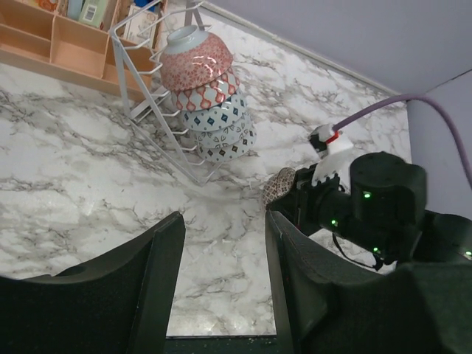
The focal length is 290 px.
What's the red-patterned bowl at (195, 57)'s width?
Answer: Approximately 9.9 cm
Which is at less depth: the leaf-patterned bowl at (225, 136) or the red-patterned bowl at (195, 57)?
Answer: The red-patterned bowl
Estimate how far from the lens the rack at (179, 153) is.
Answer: Approximately 51.8 cm
